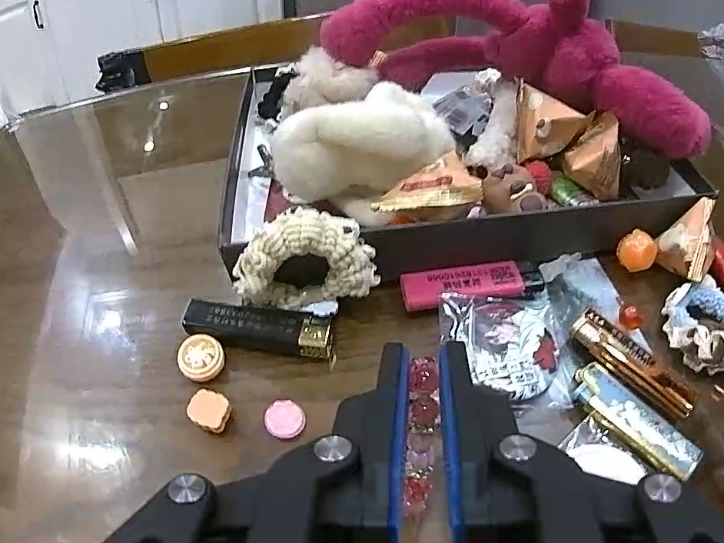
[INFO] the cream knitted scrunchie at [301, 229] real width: 6.7 centimetres
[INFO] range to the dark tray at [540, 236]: 26.1 centimetres
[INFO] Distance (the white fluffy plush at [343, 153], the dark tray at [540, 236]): 11.8 centimetres
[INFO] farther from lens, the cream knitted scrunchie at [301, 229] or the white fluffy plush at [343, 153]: the white fluffy plush
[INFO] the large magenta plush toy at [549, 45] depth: 29.7 centimetres
